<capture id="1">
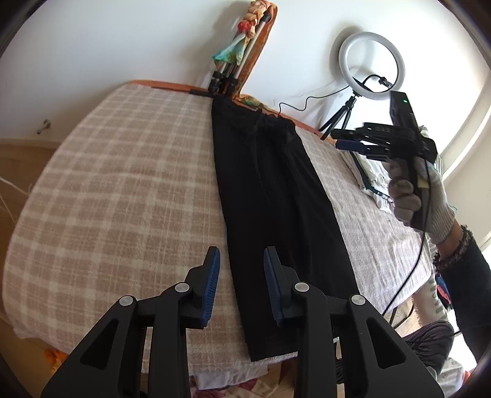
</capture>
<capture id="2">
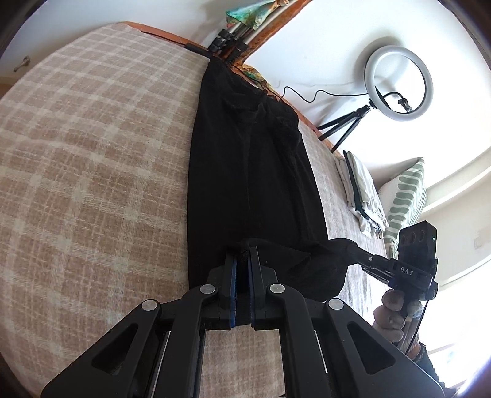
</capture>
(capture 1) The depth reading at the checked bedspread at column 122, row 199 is 195 mm.
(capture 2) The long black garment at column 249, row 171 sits 222 mm from the camera.
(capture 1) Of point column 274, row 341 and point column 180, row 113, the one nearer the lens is point column 274, row 341.
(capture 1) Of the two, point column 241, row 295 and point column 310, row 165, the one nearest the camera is point column 241, row 295.
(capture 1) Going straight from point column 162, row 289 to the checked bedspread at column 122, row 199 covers 118 mm.
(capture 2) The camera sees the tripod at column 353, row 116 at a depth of 458 mm.
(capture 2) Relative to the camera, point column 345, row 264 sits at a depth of 211 mm.
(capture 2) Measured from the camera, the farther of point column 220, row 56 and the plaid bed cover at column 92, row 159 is point column 220, row 56.
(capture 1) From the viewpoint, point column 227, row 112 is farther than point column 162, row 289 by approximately 240 mm.
